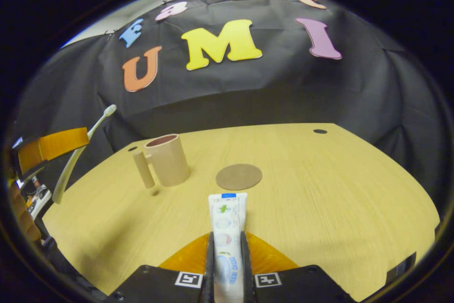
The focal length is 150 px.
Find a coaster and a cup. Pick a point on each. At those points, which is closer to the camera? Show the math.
Coaster: pixel (239, 177), depth ≈ 30.3 cm
Cup: pixel (165, 157), depth ≈ 27.4 cm
Depths: 27.4 < 30.3
Closer: cup
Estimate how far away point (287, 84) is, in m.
0.517
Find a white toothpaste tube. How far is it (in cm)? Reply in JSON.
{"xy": [228, 203], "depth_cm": 15.3}
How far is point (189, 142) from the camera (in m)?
0.555
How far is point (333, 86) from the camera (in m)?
0.452
